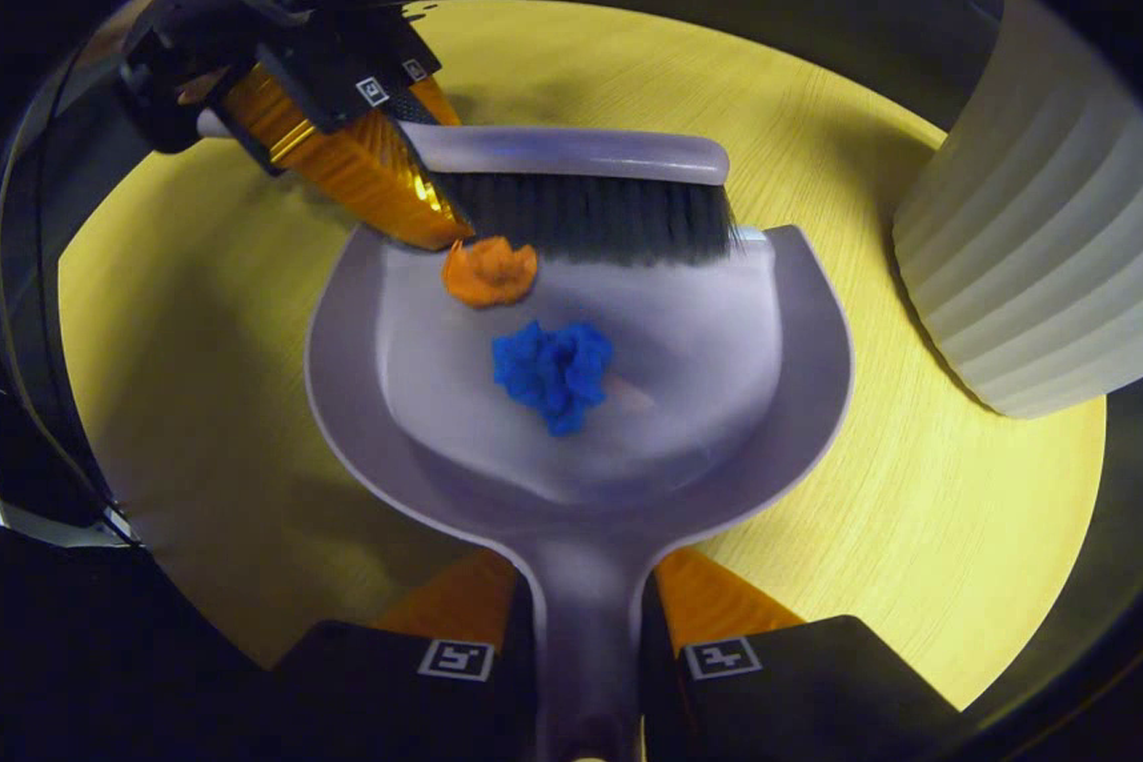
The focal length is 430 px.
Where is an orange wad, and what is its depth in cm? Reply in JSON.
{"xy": [490, 272], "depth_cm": 16.3}
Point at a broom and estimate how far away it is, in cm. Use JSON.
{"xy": [581, 181], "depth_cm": 15.6}
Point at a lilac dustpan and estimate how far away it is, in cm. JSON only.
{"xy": [661, 396], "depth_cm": 15.9}
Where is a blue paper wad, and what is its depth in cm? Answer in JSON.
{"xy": [554, 372], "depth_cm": 15.7}
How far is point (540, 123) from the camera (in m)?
0.236
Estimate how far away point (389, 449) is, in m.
0.141
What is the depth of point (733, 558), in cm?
13.7
